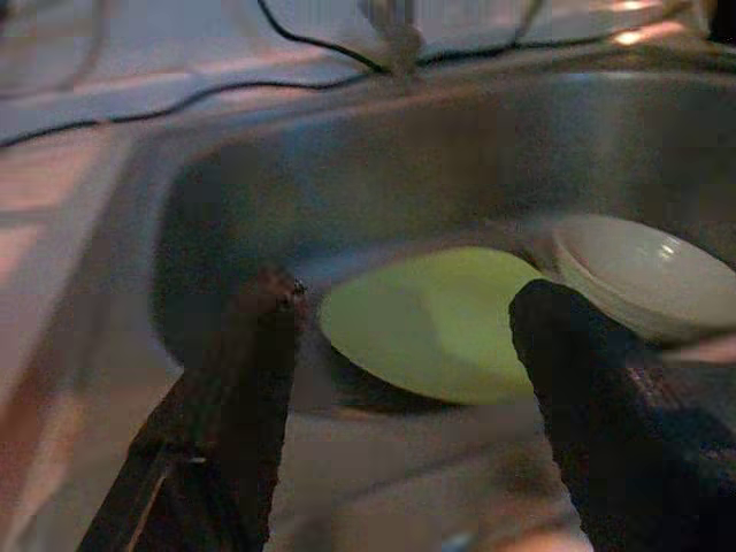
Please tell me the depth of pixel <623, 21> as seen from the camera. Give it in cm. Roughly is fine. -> 56 cm.
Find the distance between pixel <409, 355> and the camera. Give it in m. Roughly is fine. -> 0.39 m.
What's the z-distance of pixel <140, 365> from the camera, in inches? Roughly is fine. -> 7 in.
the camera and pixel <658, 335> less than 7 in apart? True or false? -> False.
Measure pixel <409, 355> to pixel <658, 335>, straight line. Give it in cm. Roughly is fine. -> 21 cm.
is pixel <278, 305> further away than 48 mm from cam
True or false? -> True.
